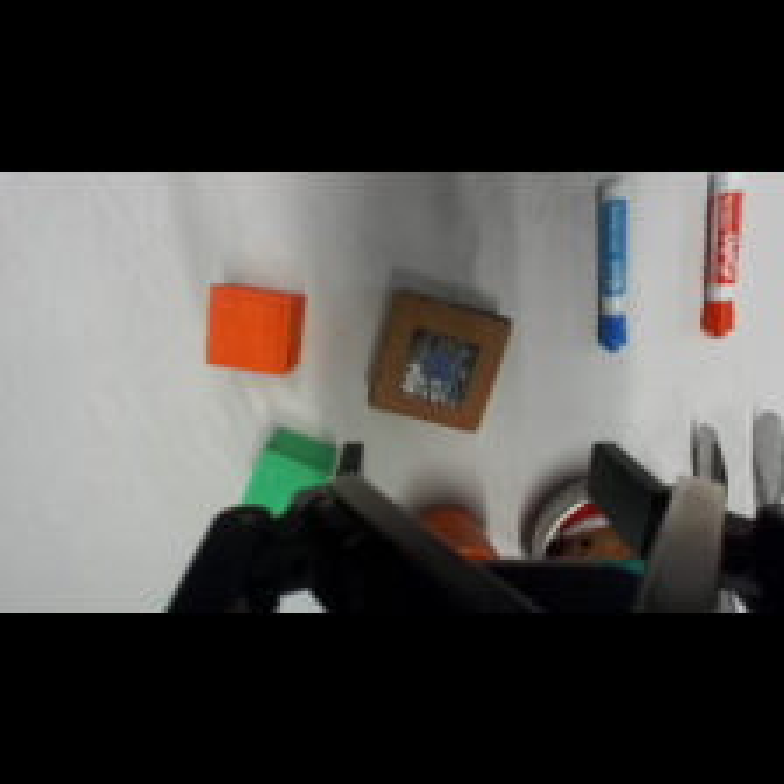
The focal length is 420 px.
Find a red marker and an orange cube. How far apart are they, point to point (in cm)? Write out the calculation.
Red marker: at (722, 257), depth ≈ 32.7 cm
Orange cube: at (257, 327), depth ≈ 29.6 cm
Gap in the image plane ≈ 35.4 cm
Depth gap = 32.7 - 29.6 = 3.1 cm
Total distance = √(gap in the image plane² + depth gap²) = √(35.4² + 3.1²) = 35.5 cm
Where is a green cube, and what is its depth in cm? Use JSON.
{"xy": [292, 470], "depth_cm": 32.2}
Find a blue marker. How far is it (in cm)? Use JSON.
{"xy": [610, 264], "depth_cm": 32.6}
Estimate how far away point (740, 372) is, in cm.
36.1
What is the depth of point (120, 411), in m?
0.362
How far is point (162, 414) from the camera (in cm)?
36.3
